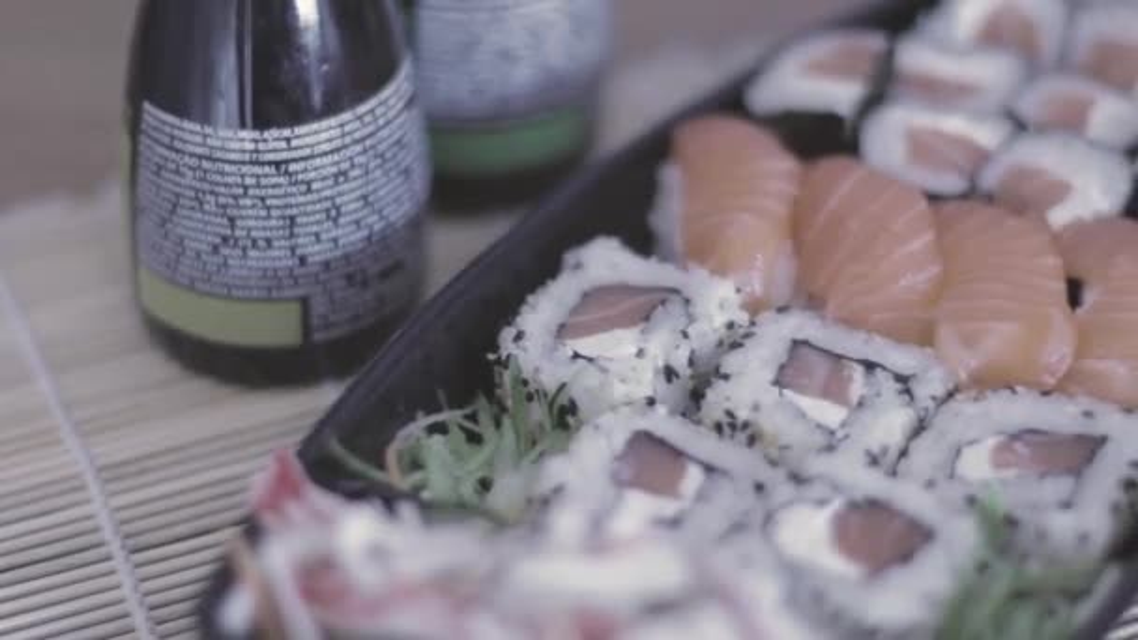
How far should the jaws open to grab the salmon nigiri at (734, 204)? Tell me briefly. I'd estimate 3.0 cm.
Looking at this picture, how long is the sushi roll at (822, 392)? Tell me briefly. About 4.5 cm.
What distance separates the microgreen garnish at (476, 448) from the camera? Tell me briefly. 53.0 cm, roughly.
